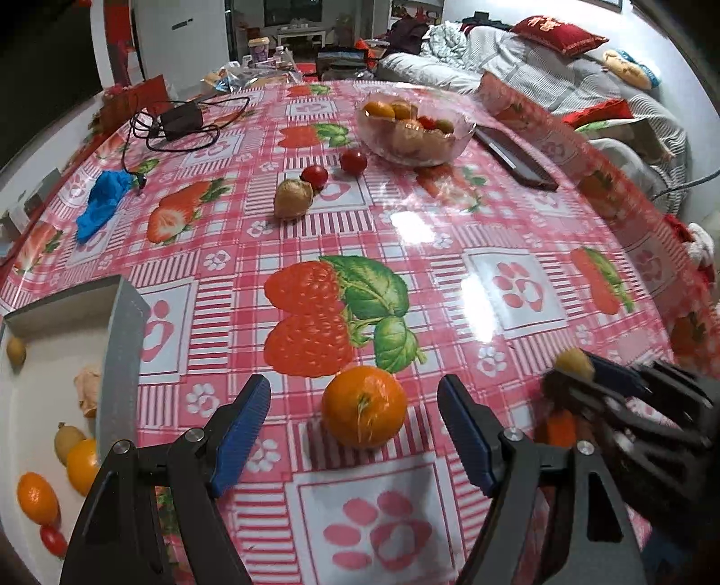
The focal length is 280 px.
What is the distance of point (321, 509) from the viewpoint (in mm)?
98

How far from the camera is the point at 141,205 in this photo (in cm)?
20.7

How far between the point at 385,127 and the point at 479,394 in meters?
0.22

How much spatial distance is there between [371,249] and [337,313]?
53mm

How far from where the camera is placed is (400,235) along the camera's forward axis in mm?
187

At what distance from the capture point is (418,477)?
0.11 m

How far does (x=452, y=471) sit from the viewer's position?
10.8cm

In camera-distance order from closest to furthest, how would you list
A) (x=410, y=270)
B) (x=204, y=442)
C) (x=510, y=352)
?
(x=204, y=442) → (x=510, y=352) → (x=410, y=270)

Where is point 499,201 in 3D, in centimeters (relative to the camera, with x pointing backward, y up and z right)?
(-22.4, 10.1, 14.0)

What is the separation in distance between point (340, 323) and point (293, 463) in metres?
0.08

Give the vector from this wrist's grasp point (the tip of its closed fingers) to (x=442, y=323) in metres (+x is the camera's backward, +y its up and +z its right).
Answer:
(-0.021, 0.025, 0.051)

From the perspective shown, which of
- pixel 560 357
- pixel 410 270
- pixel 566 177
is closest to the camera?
pixel 560 357

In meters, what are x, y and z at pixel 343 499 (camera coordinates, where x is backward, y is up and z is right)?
(-0.102, -0.085, -0.004)

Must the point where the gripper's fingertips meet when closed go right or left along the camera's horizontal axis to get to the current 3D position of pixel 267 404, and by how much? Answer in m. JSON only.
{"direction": "left", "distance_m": 0.037}

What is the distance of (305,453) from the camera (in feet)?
0.37

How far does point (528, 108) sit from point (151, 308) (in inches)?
24.15

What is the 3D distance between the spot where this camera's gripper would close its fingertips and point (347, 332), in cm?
2.6

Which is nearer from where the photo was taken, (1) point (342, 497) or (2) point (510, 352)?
(1) point (342, 497)

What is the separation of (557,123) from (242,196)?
0.48m

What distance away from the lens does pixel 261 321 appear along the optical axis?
147 mm

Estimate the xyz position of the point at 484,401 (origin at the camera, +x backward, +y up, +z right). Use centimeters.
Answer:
(-12.7, -4.9, 6.9)

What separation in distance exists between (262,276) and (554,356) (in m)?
0.19

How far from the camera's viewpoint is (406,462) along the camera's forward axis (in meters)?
0.11

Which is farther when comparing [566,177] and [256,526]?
[566,177]

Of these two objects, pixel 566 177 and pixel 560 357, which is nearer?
pixel 560 357

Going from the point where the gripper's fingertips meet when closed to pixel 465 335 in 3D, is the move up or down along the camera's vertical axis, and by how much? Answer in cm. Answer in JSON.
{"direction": "up", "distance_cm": 1.9}

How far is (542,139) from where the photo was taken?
12.65 inches
